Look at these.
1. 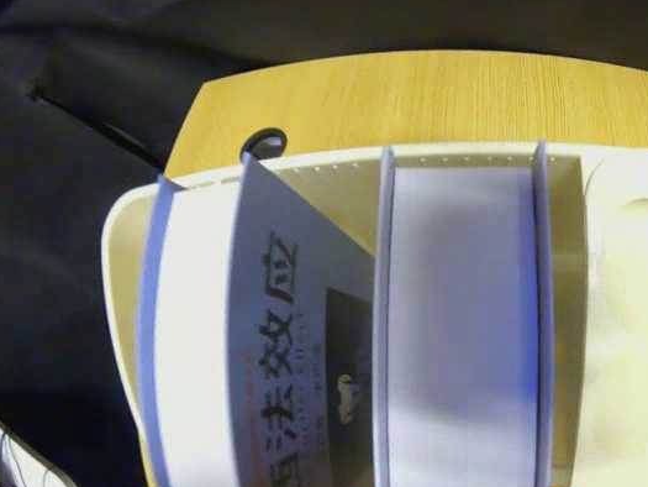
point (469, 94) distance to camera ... 359 millimeters
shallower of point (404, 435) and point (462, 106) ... point (404, 435)
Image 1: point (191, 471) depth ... 88 millimeters
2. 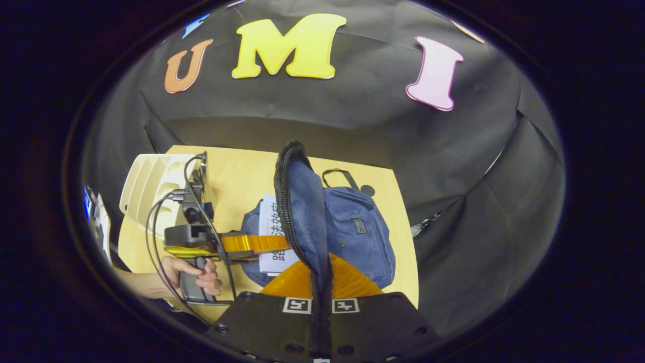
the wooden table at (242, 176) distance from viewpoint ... 457 millimeters
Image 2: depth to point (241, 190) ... 422 millimeters
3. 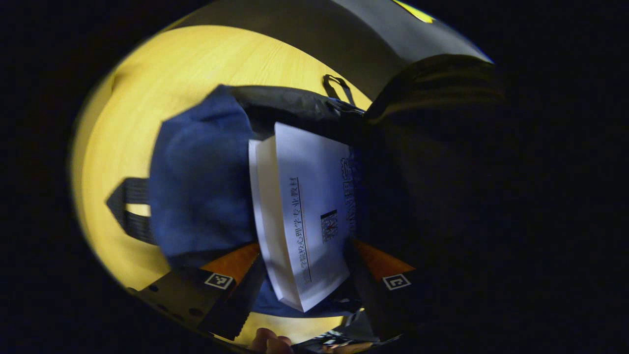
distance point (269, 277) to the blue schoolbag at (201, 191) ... 92 millimeters
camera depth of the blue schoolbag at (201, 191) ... 92 millimeters
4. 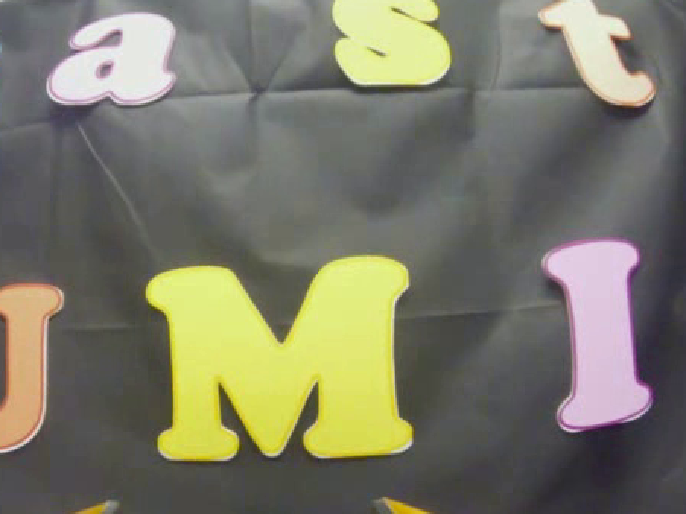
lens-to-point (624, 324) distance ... 600 millimeters
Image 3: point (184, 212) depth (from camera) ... 81 millimeters
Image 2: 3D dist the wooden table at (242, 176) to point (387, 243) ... 456 millimeters
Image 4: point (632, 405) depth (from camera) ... 549 millimeters
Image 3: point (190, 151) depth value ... 88 millimeters
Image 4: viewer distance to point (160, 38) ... 733 millimeters
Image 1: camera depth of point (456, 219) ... 90 millimeters
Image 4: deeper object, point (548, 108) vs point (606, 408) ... point (548, 108)
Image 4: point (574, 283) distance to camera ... 634 millimeters
